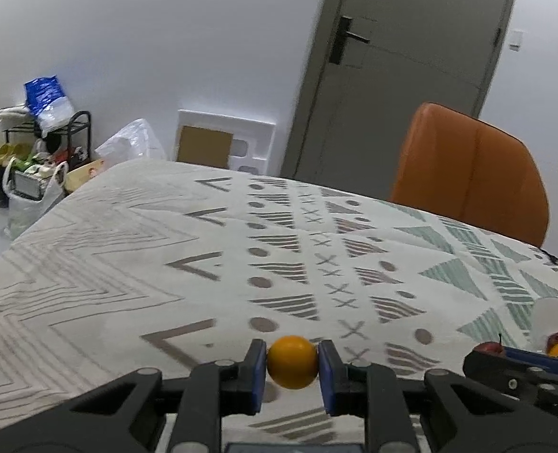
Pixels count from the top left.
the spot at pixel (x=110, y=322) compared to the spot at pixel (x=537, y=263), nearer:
spot at pixel (x=110, y=322)
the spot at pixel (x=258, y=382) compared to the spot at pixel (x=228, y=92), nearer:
spot at pixel (x=258, y=382)
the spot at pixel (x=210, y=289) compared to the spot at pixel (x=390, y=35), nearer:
spot at pixel (x=210, y=289)
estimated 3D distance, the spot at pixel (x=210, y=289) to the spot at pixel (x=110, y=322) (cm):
7.7
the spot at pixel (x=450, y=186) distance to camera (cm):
72.9
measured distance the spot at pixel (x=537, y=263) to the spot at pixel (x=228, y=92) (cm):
145.7
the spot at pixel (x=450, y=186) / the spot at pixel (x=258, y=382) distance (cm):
75.2
